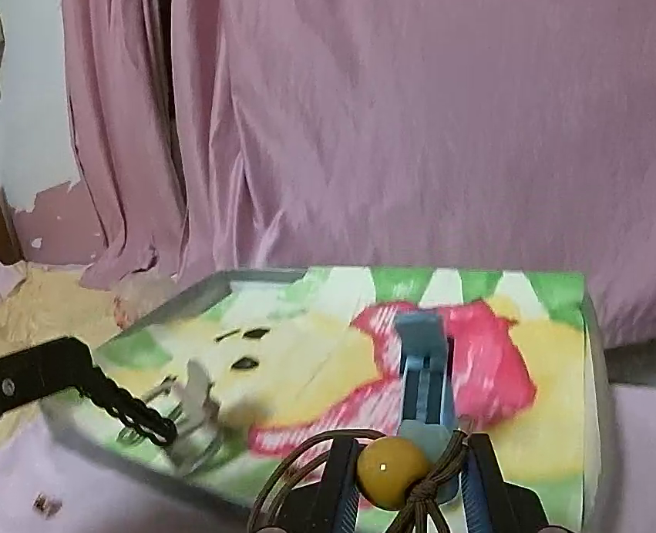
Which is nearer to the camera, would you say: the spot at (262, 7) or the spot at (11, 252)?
the spot at (262, 7)
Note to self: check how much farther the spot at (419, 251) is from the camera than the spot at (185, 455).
74.5 cm
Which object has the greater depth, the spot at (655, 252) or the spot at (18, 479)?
the spot at (655, 252)
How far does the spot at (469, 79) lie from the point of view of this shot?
89.0 cm
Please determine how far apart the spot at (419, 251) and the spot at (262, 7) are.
67.4 cm
